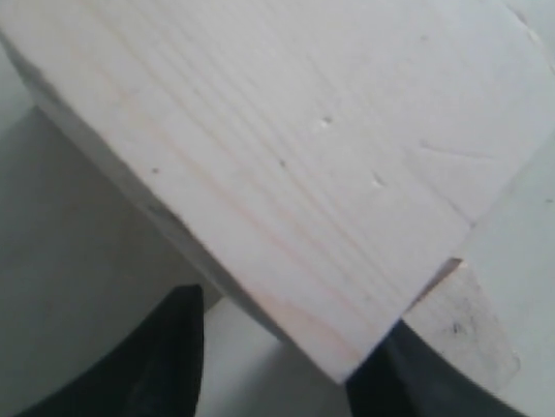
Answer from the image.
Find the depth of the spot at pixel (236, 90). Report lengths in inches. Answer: 3.2
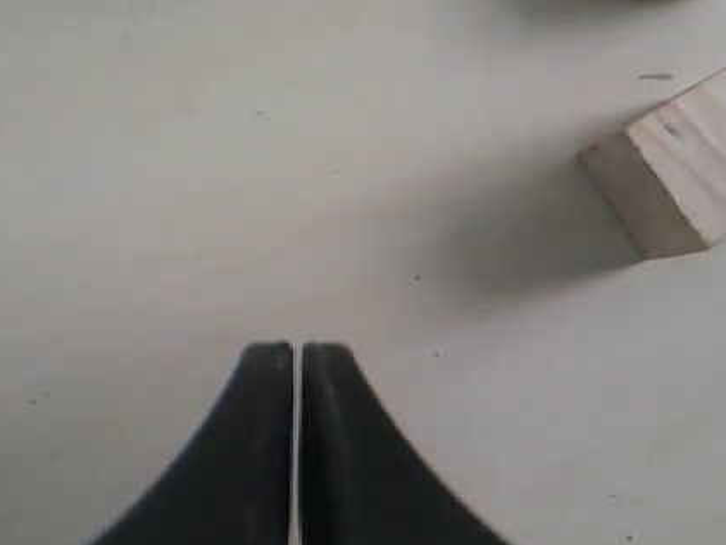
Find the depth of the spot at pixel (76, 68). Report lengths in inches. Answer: 13.1
